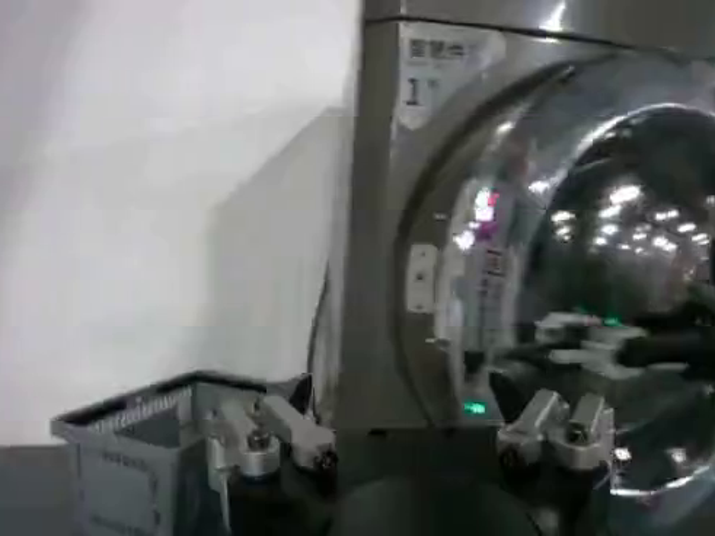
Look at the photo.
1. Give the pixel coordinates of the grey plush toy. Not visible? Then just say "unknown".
unknown
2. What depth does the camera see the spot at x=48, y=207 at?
4.4 ft.
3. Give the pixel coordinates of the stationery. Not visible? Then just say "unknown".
unknown
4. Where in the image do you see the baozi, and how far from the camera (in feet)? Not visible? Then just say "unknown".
unknown
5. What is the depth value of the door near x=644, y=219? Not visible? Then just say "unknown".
2.0 ft.
